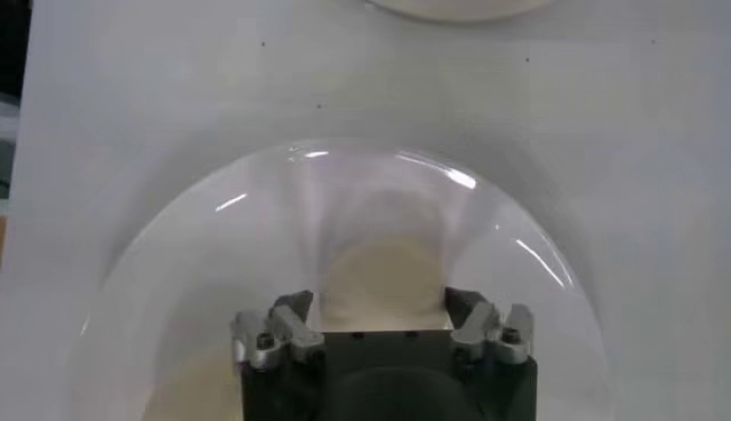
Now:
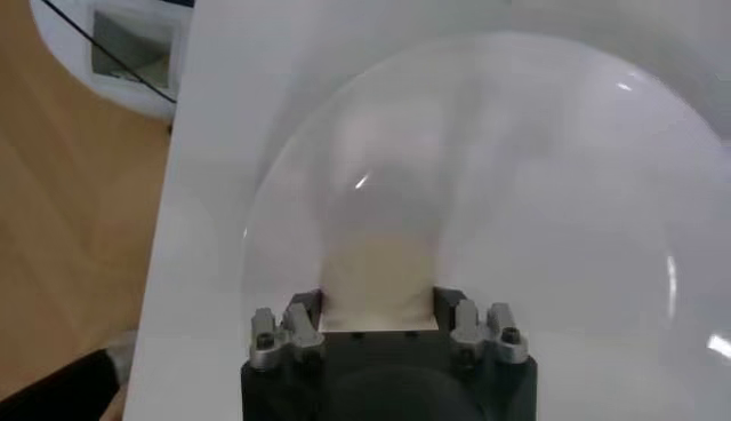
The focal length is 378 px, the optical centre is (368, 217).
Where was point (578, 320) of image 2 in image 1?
hidden
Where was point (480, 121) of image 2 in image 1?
[306, 219]
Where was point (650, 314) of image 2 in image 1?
hidden
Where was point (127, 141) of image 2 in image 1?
hidden
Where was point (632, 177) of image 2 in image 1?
[460, 246]
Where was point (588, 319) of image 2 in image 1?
hidden
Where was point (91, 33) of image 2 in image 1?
out of view
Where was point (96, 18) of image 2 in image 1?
out of view
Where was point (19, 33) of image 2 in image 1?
out of view
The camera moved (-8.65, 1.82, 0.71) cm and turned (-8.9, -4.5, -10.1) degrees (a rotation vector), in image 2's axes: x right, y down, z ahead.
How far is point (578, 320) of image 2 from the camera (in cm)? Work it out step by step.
Match in image 1: hidden, so can't triangulate
Depth ≈ 24.7 cm
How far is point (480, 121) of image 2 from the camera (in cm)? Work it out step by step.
Match in image 1: (306, 219)
Lens distortion: small
With the camera's turn undone = (306, 219) rotated by (8.9, 4.5, 10.1) degrees = (341, 152)
Parallax in x = 341 − 480 = -139 px
Pixels from centre = 341 − 368 = -27 px
Depth = (focal length × move right − pixels from centre × move ahead) / parallax = (378 × (-8.65) − (-27) × 0.71) / (-139) = (-3269.7 − (-19.17)) / (-139) = -3250.53 / (-139) = 23.4 cm
